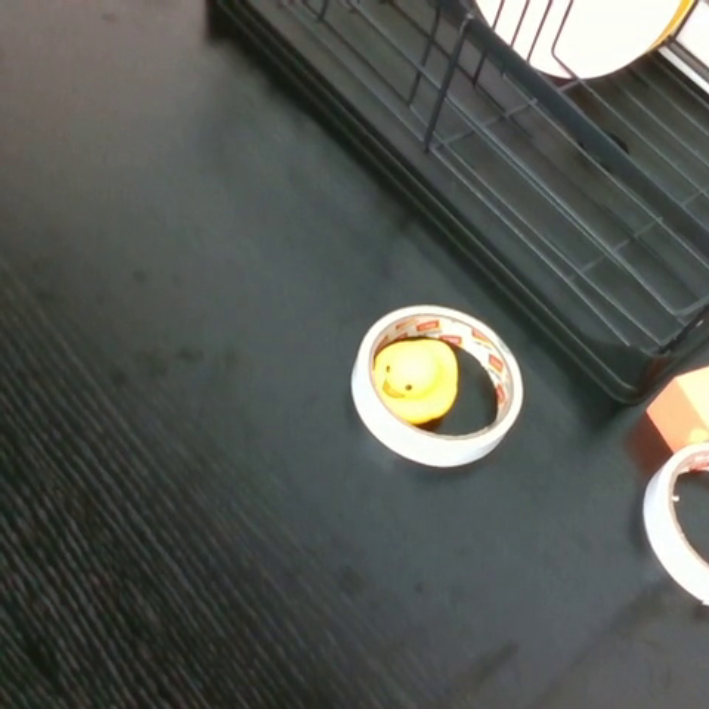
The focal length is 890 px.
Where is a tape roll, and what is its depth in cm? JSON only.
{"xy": [458, 328], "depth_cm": 51.0}
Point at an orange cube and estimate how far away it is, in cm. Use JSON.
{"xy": [700, 406], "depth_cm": 50.9}
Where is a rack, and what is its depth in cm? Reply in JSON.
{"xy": [622, 203], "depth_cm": 61.5}
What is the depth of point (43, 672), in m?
0.362
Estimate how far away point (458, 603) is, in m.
0.433
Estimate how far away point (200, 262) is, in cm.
49.5
